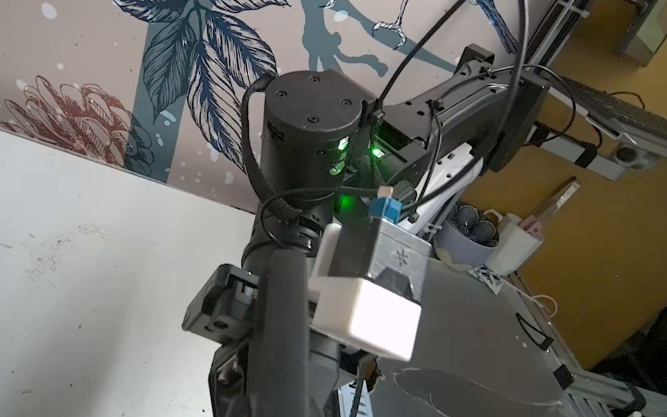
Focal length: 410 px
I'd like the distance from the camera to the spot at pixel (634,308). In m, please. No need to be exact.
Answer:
about 1.17 m
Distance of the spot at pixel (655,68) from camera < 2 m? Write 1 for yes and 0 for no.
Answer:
1
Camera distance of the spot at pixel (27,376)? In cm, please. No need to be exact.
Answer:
about 38 cm
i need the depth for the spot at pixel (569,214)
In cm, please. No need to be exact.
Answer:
about 96 cm
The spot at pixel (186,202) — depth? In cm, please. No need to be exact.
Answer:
about 69 cm
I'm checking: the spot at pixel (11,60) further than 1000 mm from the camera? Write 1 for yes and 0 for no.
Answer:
0
